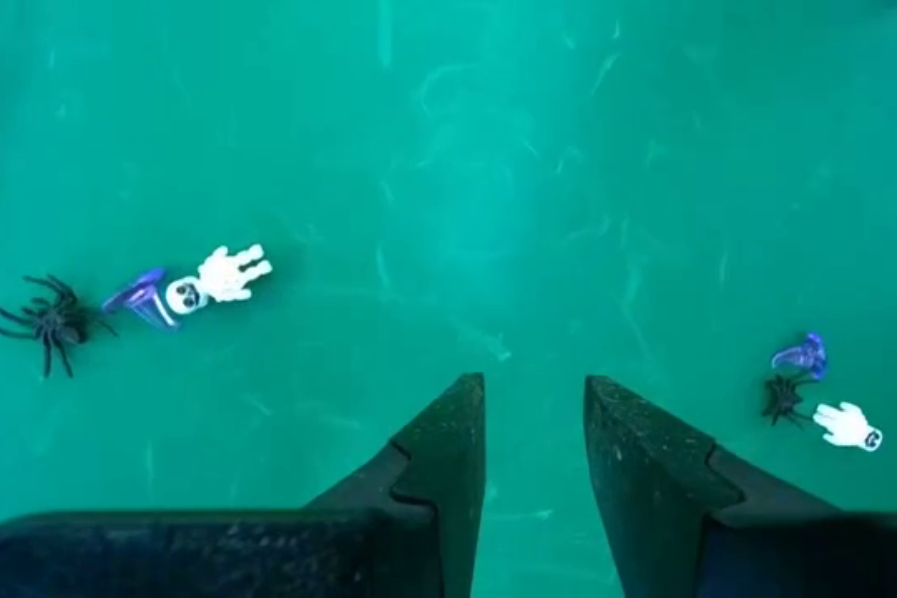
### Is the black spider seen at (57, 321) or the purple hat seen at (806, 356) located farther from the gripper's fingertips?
purple hat

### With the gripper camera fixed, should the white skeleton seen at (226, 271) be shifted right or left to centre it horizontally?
right

